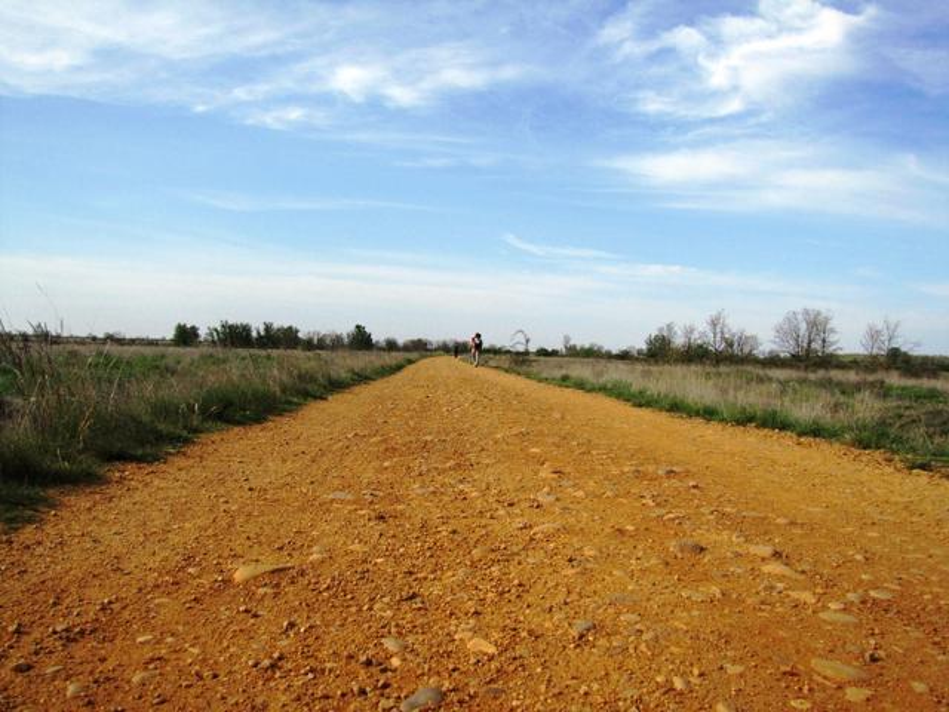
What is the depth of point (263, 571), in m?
3.686
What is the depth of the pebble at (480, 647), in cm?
280.4
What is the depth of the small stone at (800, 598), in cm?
333.6
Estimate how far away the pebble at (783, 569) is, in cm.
370.3
